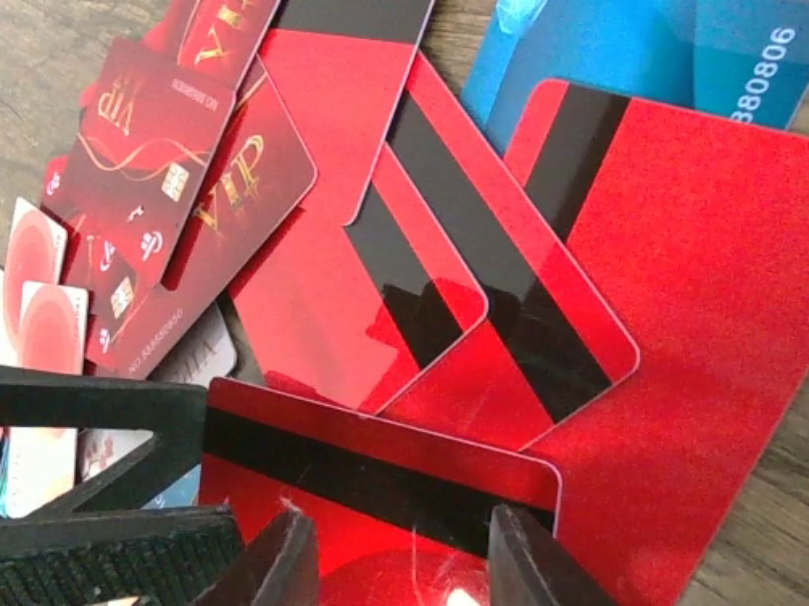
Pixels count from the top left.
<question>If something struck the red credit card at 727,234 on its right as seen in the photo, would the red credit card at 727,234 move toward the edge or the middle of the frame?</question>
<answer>The middle.</answer>
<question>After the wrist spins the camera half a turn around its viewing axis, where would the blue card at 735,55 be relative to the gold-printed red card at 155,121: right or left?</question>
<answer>Left.</answer>
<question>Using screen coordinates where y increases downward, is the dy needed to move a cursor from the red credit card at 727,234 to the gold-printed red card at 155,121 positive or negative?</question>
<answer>Negative.</answer>
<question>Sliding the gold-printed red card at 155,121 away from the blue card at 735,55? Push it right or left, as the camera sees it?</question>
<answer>Left.</answer>
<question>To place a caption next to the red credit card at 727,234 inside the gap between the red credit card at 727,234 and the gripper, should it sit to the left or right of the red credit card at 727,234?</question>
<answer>Left.</answer>
